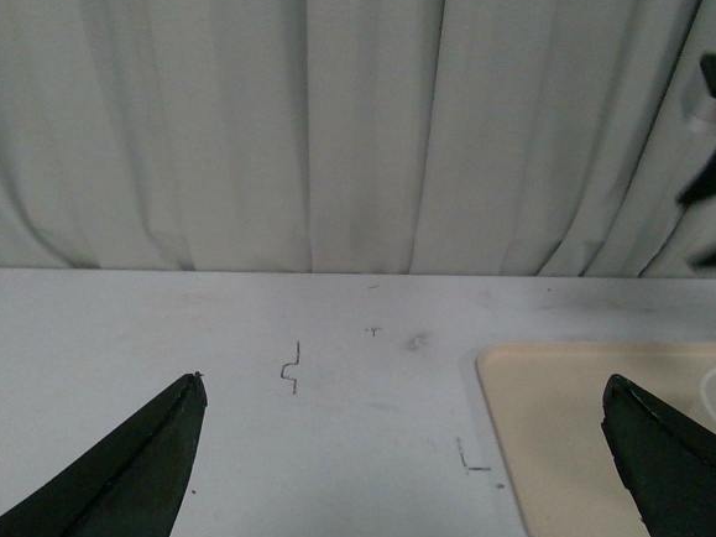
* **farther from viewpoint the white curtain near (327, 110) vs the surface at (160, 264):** The surface at (160, 264).
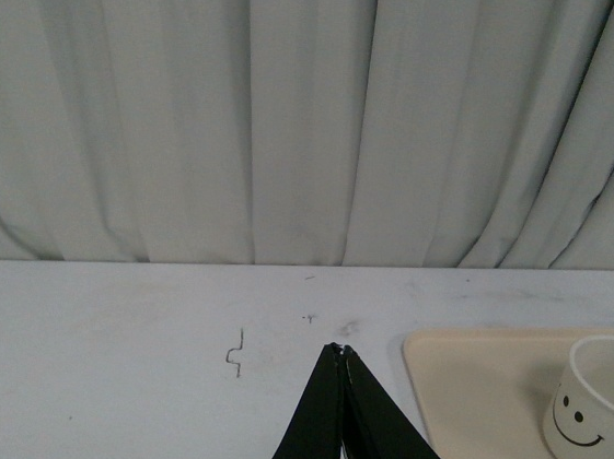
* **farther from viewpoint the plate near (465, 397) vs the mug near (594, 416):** The plate.
